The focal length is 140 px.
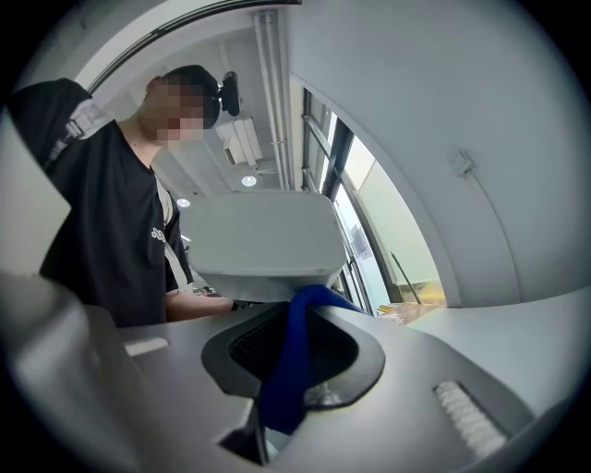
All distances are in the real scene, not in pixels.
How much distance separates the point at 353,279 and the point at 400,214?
1.571m

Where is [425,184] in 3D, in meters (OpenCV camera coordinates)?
(0.613, -0.244, 0.520)

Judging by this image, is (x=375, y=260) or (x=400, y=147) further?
(x=375, y=260)

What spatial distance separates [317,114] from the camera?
7.398ft

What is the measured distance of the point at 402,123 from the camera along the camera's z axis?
0.506 metres

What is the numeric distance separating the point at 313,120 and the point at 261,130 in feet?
5.587

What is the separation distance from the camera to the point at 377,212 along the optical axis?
142.6 centimetres

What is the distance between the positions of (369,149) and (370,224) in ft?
3.178

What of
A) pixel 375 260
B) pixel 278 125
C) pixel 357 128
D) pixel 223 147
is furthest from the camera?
pixel 223 147

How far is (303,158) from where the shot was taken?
12.770ft

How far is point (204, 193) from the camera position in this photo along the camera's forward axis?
4759mm

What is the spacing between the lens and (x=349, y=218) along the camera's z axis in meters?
2.094

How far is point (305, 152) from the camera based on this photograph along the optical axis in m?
3.695

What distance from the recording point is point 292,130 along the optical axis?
296.4cm

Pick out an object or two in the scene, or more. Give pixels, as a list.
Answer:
- box (259,235)
- cloth (295,335)

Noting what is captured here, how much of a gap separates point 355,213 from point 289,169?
139.08 inches

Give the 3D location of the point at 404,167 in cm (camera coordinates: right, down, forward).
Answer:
(57.4, -36.6, 61.6)

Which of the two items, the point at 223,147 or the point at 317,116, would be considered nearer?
the point at 317,116
